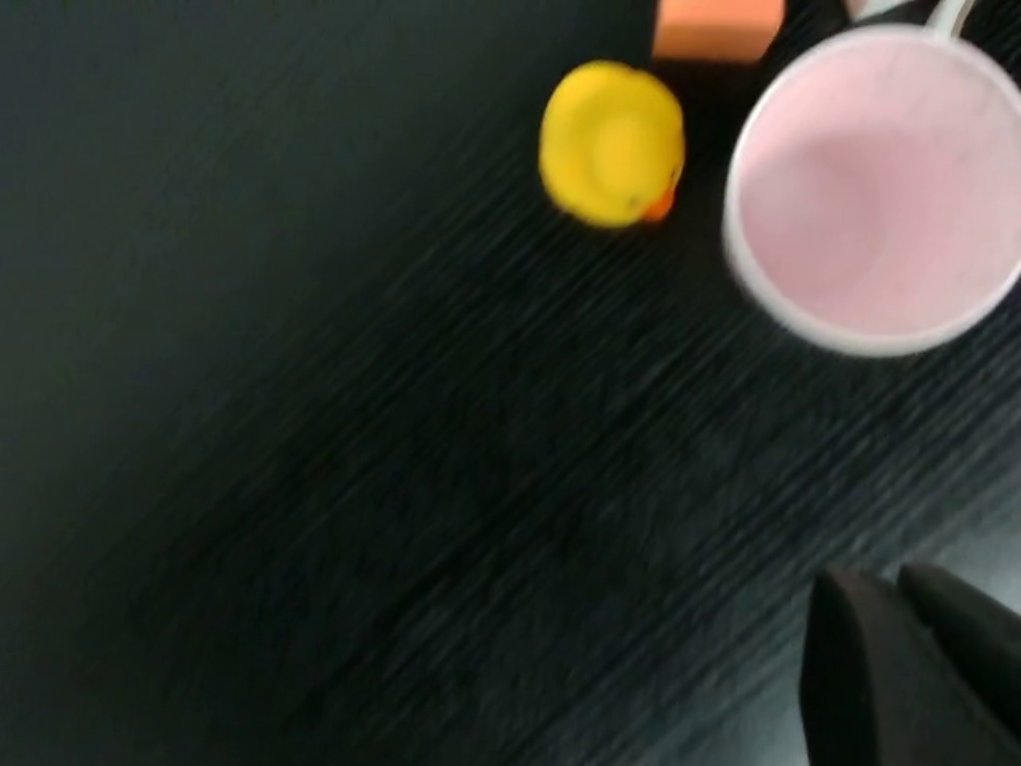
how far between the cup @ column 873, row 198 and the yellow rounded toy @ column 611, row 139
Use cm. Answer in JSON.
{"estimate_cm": 8.6}
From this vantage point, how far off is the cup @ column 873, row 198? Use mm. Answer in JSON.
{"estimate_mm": 313}
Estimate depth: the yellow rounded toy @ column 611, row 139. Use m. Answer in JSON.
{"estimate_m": 0.315}
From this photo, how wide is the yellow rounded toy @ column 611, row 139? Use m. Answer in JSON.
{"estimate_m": 0.047}
